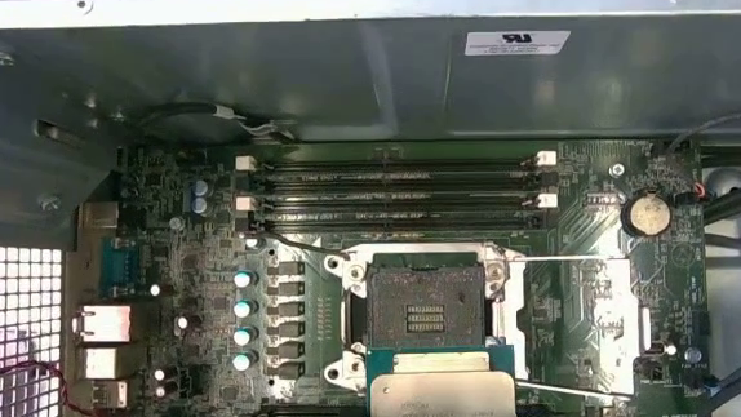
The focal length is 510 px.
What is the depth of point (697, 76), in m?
0.183
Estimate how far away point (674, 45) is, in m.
0.156
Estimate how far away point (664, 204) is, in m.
0.256
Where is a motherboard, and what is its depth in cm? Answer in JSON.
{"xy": [291, 261], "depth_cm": 26.3}
